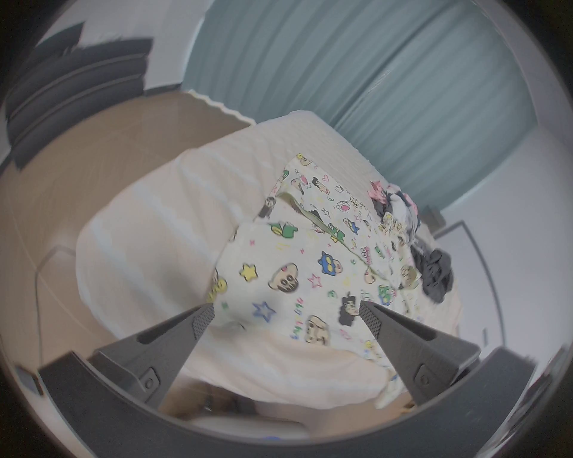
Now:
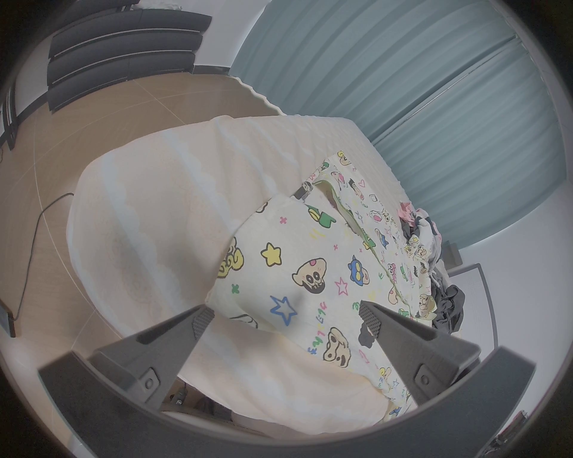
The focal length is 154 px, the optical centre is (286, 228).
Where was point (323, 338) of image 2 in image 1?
[302, 326]
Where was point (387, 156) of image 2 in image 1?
[353, 136]
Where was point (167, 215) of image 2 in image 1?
[162, 264]
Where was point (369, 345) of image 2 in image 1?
[349, 324]
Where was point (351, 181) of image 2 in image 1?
[314, 179]
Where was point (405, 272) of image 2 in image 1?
[381, 250]
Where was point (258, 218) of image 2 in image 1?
[231, 246]
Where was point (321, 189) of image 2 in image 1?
[284, 198]
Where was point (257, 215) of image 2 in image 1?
[231, 244]
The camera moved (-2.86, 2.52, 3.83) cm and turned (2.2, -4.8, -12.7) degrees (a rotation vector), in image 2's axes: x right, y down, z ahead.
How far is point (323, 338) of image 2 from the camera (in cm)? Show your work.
In image 1: (302, 326)
Lens distortion: too large to triangulate
Depth ≈ 13.1 cm
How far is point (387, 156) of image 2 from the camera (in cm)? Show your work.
In image 1: (353, 136)
Lens distortion: too large to triangulate
Depth ≈ 117.3 cm
